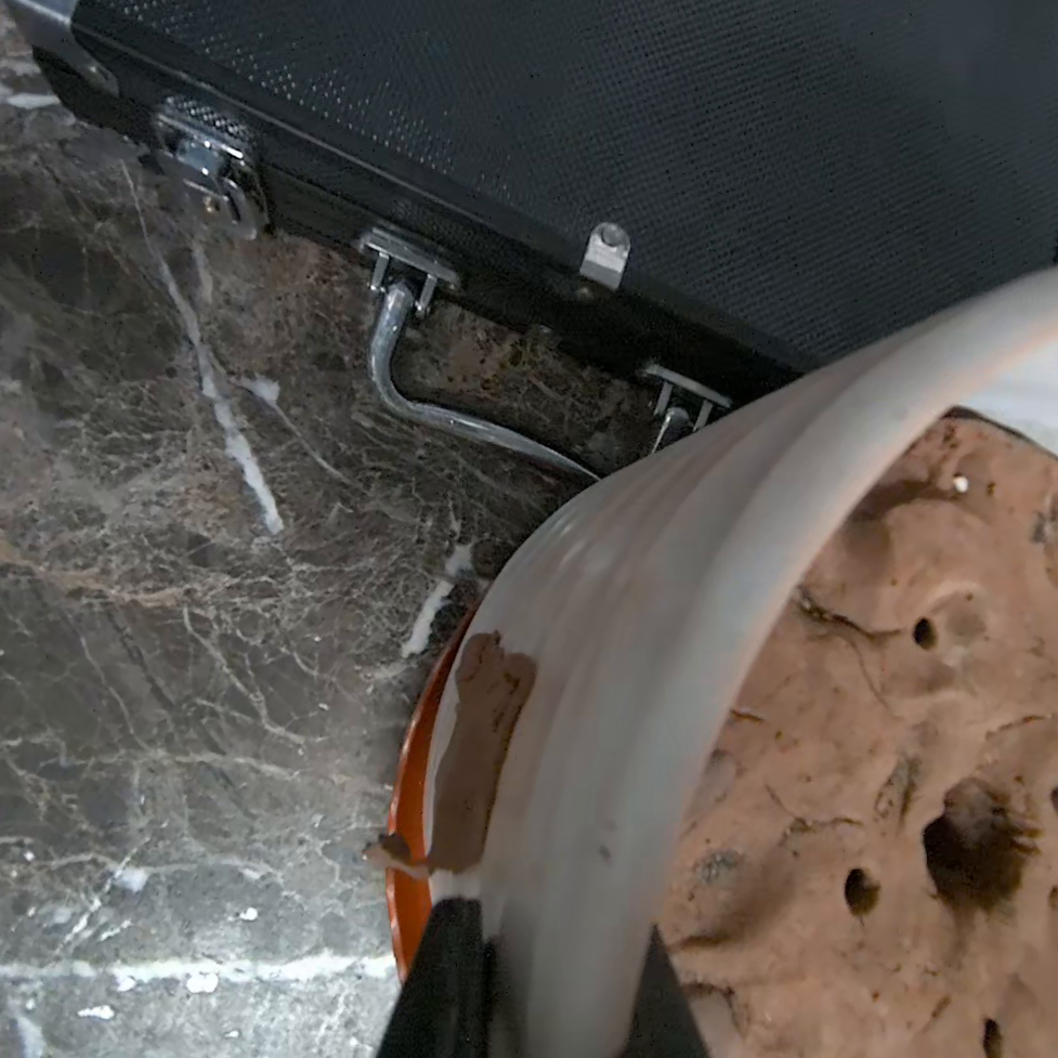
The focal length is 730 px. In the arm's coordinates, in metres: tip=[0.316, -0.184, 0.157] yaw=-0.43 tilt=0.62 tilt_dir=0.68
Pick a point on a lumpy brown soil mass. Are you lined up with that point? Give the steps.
Lumpy brown soil mass: pixel (969, 897)
Going straight down, the gripper lands at: (544, 930)
Gap right in the image ≈ 0.083 m
Gap up in the image ≈ -0.010 m (measured parallel to the ground, though from here the point appears above the landing spot)
Image right, in the arm's axes = (cos(yaw), sin(yaw)) = (cos(-0.43), sin(-0.43)) = (0.909, -0.417)
Image up, in the arm's axes = (-sin(yaw), cos(yaw)) = (0.417, 0.909)
Move = gap right × image right + gap up × image up = 0.083 × (0.909, -0.417) + (-0.010) × (0.417, 0.909) = (0.071, -0.044) m
Goal = tip + move = (0.316, -0.184) + (0.071, -0.044) = (0.387, -0.228) m
Length of the move = √(0.071² + (-0.044)²) = 0.084 m
Lined up (within 0.02 m)? 0.084 ≥ 0.02, so no
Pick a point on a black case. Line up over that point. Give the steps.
Black case: pixel (804, 85)
Going straight down, the gripper lands at: (544, 930)
Gap right in the image ≈ 0.105 m
Gap up in the image ≈ 0.178 m
Image right, in the arm's axes = (cos(yaw), sin(yaw)) = (cos(-0.43), sin(-0.43)) = (0.909, -0.417)
Image up, in the arm's axes = (-sin(yaw), cos(yaw)) = (0.417, 0.909)
Move = gap right × image right + gap up × image up = 0.105 × (0.909, -0.417) + 0.178 × (0.417, 0.909) = (0.170, 0.118) m
Goal = tip + move = (0.316, -0.184) + (0.170, 0.118) = (0.486, -0.066) m
Length of the move = √(0.170² + 0.118²) = 0.207 m
Lined up to begin with (within 0.02 m)? 0.207 ≥ 0.02, so no
